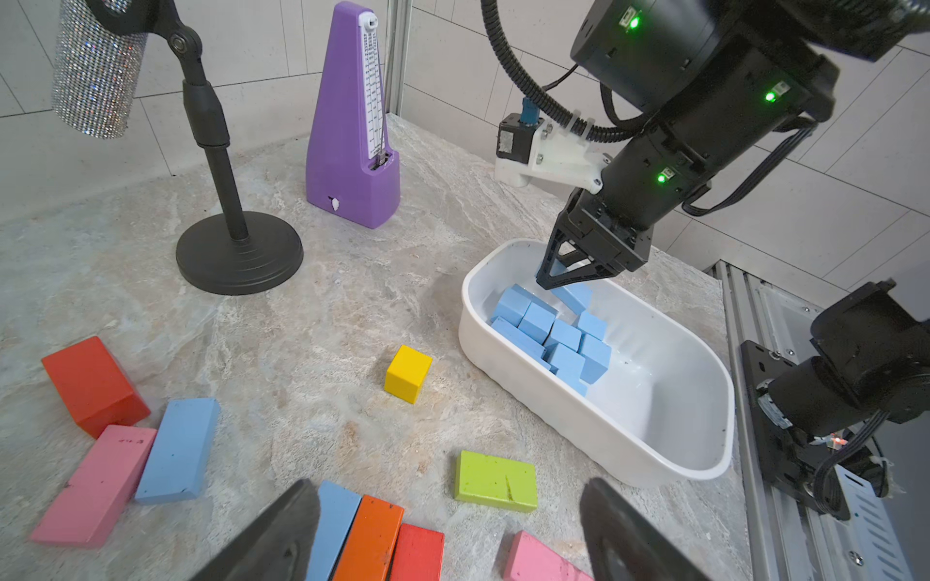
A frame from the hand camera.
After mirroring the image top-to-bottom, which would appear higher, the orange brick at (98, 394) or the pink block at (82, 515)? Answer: the pink block
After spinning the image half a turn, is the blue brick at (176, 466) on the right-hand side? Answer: yes
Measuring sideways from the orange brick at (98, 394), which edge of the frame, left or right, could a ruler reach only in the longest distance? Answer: right
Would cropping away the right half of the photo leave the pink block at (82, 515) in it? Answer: yes
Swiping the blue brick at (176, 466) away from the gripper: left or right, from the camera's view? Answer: left
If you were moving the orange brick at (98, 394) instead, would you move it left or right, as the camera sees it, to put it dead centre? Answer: right
